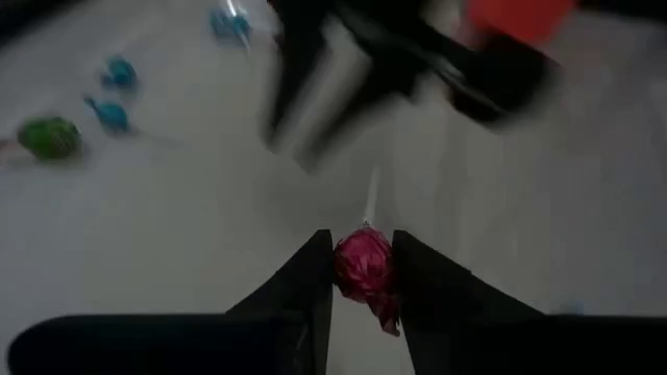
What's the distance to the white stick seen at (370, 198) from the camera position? 26.3 centimetres
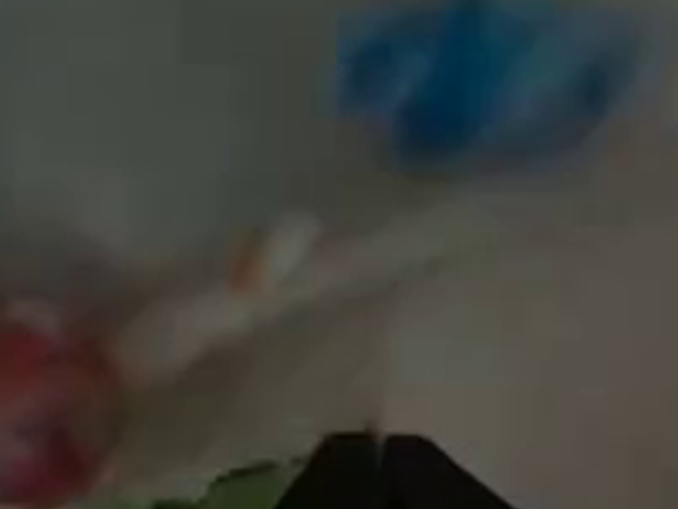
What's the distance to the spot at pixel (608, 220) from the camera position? 14.5 centimetres
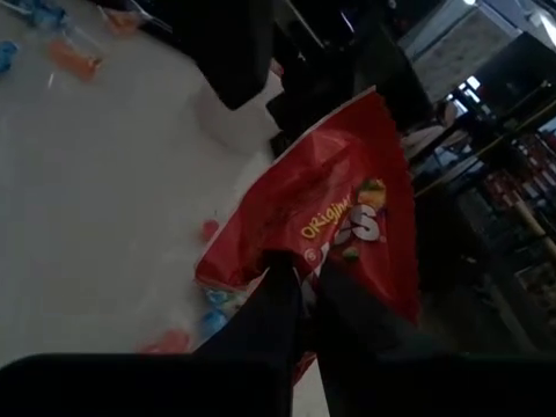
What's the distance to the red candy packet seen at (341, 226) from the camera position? 9.8 centimetres
